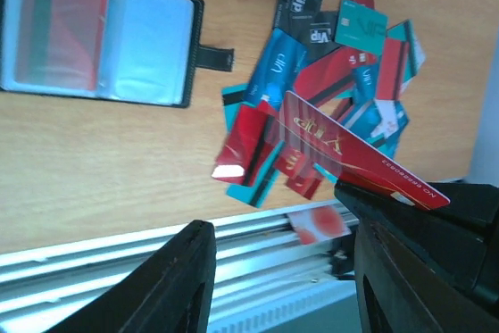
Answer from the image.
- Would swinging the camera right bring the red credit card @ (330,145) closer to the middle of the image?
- Yes.
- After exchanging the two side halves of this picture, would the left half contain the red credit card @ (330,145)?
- Yes.
